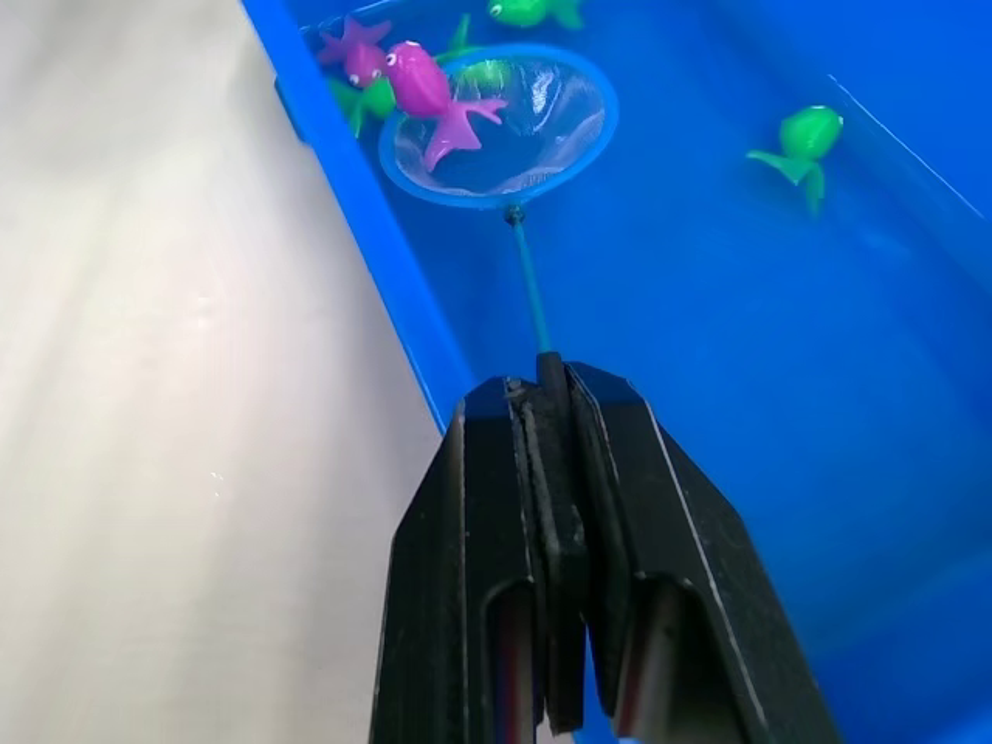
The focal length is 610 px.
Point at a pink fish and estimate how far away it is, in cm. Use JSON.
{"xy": [422, 89], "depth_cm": 19.1}
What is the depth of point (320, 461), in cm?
20.4
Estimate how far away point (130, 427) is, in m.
0.22
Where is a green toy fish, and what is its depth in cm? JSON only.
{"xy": [808, 135], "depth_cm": 20.2}
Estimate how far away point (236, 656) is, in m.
0.18
